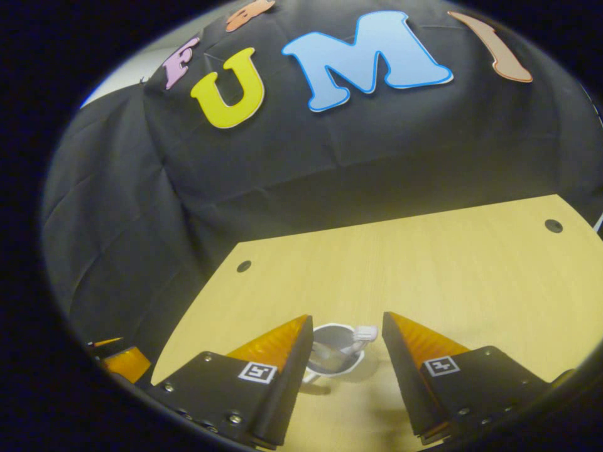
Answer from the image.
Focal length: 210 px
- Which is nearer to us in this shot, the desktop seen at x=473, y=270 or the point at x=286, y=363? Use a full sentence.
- Of the desktop seen at x=473, y=270 and the point at x=286, y=363, the one in front from the camera's view is the point at x=286, y=363.
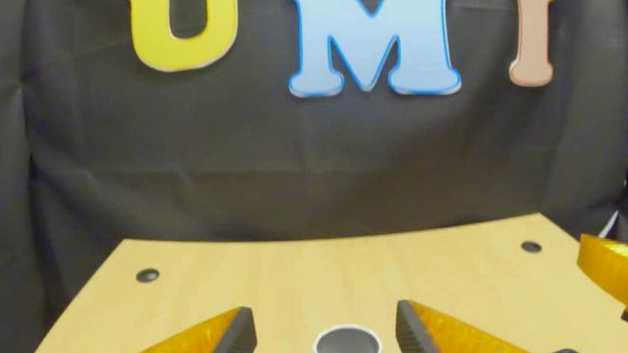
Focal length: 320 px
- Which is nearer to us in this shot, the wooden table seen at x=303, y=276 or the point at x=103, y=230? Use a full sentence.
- Of the wooden table seen at x=303, y=276 and the point at x=103, y=230, the one in front from the camera's view is the wooden table seen at x=303, y=276.
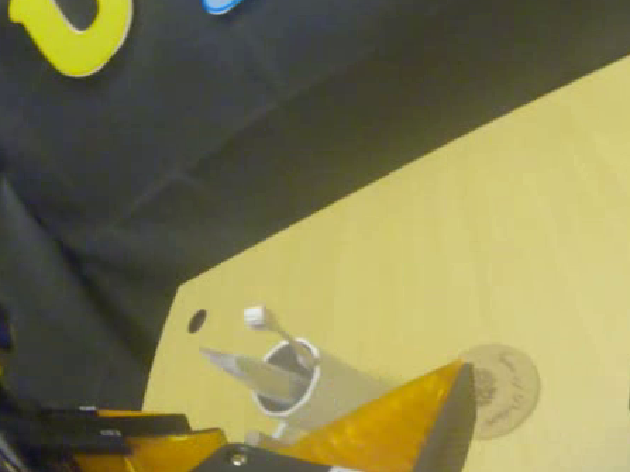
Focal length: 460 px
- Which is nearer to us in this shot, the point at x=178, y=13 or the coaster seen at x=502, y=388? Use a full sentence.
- Of the point at x=178, y=13 and the coaster seen at x=502, y=388, the one in front from the camera's view is the coaster seen at x=502, y=388.
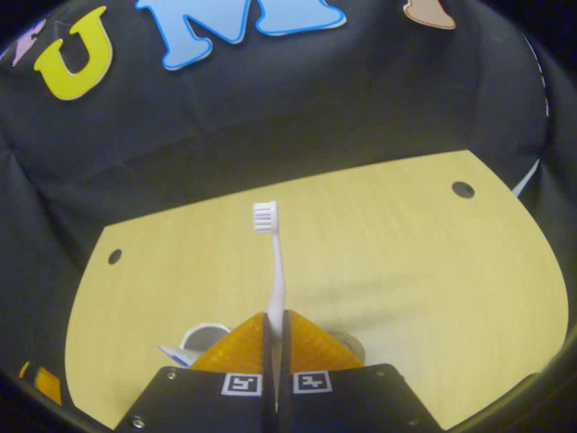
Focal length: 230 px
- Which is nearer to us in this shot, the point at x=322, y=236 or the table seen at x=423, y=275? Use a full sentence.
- Of the point at x=322, y=236 and the table seen at x=423, y=275, the one in front from the camera's view is the table seen at x=423, y=275.
